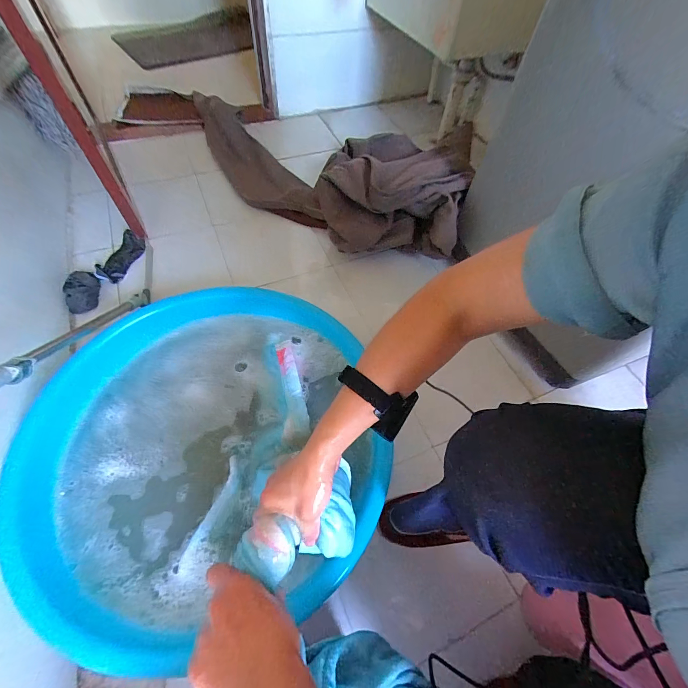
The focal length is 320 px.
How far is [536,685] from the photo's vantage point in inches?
18.62

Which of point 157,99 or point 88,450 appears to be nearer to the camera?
point 88,450

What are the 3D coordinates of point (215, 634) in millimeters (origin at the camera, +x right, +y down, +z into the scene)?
(-106, 241, 267)

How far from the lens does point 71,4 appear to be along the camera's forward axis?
5.426 ft

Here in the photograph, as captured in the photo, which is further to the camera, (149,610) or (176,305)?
(176,305)

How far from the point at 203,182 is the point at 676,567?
1.304 m

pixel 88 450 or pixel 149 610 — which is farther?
pixel 88 450

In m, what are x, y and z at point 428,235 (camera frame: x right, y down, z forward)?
(0.236, -0.303, 0.898)

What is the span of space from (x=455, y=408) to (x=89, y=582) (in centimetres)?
71.2

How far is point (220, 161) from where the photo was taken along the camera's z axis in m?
1.066

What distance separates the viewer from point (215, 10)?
1.469 m

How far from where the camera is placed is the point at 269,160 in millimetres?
1075

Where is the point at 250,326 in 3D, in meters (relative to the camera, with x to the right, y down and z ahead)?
(-0.207, -0.038, 0.714)

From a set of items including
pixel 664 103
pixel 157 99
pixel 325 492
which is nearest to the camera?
pixel 325 492

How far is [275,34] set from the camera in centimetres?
115.5

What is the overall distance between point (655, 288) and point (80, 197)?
137.1 cm

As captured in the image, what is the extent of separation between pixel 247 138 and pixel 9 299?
2.597 ft

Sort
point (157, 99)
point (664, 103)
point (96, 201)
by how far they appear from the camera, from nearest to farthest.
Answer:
point (664, 103)
point (96, 201)
point (157, 99)

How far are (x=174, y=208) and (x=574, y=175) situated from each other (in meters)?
1.096

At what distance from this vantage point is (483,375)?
2.739ft

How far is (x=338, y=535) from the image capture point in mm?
372

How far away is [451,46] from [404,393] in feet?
4.014

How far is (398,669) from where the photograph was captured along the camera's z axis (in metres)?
0.358
